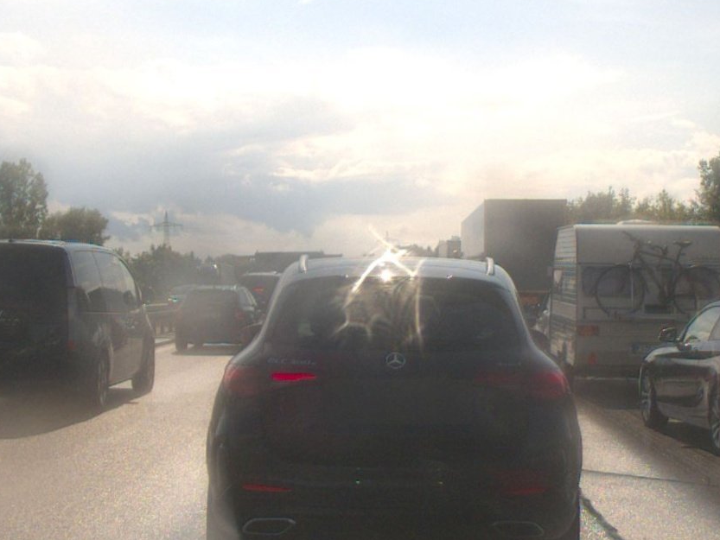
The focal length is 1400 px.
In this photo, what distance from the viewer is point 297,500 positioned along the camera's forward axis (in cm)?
636

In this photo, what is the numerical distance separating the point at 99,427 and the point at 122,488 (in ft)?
16.2

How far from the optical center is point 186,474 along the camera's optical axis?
37.9ft

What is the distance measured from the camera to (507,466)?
6219 mm

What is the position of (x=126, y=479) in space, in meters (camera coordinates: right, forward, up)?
(-1.86, 11.21, -1.60)

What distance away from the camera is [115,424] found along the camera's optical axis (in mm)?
15536

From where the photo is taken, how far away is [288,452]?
6.25 m

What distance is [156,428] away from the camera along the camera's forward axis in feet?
49.8

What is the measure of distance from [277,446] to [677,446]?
841 cm

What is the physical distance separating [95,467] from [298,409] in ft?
19.5

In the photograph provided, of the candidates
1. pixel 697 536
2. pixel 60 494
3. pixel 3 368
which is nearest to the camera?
pixel 697 536

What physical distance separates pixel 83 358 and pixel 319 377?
32.0ft

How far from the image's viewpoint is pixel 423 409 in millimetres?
6339

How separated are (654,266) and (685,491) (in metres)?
9.56

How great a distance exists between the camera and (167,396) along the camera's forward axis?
64.3ft

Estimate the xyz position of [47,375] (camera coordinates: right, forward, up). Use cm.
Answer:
(-345, 1553, -111)

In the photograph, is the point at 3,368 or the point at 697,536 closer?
the point at 697,536

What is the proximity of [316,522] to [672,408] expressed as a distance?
9.17m

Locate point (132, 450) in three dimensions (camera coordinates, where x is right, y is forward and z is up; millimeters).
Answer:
(-2140, 13232, -1624)

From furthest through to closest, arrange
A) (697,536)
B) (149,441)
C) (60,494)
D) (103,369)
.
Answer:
(103,369)
(149,441)
(60,494)
(697,536)

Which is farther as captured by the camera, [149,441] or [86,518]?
[149,441]

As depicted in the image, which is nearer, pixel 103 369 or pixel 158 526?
pixel 158 526

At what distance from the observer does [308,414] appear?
6.32 metres
